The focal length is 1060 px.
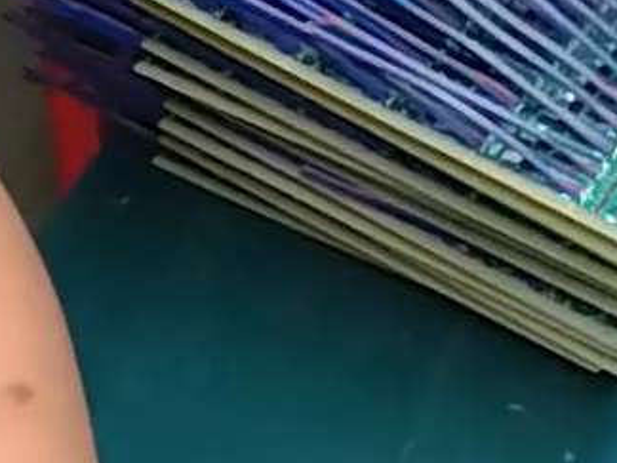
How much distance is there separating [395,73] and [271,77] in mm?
41

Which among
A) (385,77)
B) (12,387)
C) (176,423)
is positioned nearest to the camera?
(12,387)

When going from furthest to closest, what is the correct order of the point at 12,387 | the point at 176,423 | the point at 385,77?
the point at 176,423 → the point at 385,77 → the point at 12,387

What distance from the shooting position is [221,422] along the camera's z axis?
0.359 m

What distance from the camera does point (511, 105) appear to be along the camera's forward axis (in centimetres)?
32.8

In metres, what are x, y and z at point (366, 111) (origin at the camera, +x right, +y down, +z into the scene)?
(0.018, -0.037, 0.322)

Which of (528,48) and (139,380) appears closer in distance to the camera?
(528,48)

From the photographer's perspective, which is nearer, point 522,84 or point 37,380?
point 37,380

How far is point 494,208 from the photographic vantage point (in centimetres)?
32.3

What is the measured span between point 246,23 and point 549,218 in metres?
0.113

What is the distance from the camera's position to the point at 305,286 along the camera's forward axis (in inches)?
15.75

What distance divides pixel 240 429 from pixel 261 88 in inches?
4.47

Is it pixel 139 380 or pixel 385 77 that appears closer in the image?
pixel 385 77

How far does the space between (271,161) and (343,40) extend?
67 mm

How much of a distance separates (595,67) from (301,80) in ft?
0.327

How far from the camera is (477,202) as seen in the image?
1.075ft

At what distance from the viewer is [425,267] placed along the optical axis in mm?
368

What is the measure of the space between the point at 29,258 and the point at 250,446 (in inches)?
3.74

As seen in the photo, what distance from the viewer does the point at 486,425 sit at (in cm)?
33.3

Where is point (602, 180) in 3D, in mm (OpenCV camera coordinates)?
(87, -15, 311)

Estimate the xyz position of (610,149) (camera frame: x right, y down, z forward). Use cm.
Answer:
(9.2, -2.5, 32.1)

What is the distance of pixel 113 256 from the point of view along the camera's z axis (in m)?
0.427

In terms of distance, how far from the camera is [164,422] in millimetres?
365
